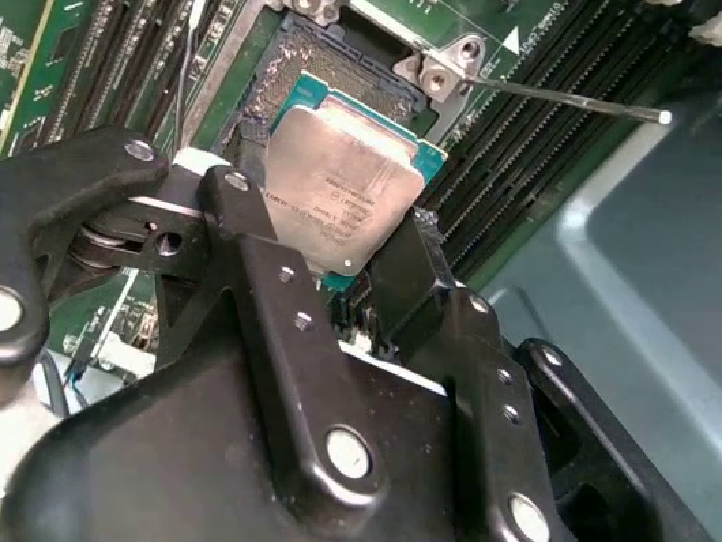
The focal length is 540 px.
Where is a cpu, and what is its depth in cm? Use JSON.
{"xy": [349, 192], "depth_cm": 14.2}
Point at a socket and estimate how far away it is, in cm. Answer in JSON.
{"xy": [293, 59], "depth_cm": 16.5}
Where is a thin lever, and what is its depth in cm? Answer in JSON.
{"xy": [563, 96], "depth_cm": 12.3}
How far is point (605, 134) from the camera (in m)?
0.18
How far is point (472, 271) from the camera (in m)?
0.20
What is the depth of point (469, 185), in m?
0.18
